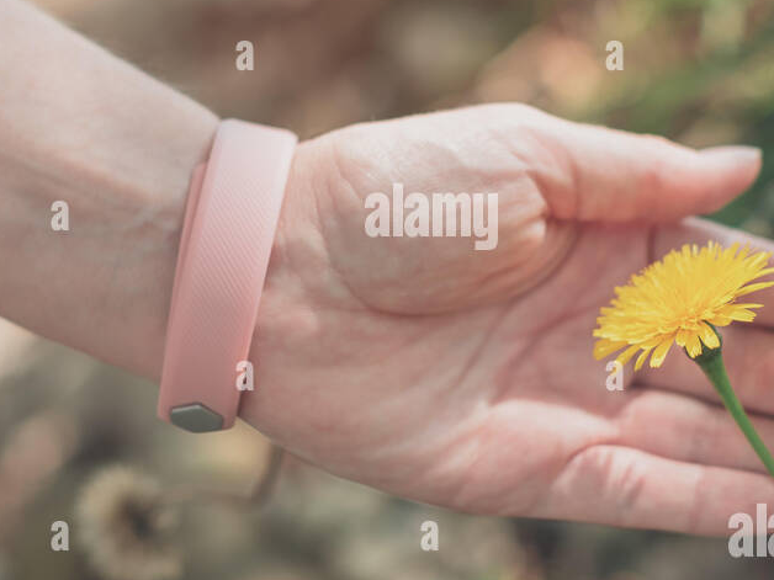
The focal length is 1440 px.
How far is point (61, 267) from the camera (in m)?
0.357
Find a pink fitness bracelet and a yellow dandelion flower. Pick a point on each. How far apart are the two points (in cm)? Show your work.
Pink fitness bracelet: pixel (221, 271), depth ≈ 34.5 cm
Yellow dandelion flower: pixel (682, 303), depth ≈ 29.0 cm
Gap across the image ≈ 10.1 cm
Depth gap = 34.5 − 29.0 = 5.5 cm
Straight-line distance = √(gap across the image² + depth gap²) = √(10.1² + 5.5²) = 11.5 cm
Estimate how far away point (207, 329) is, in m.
0.346
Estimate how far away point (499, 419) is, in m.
0.362
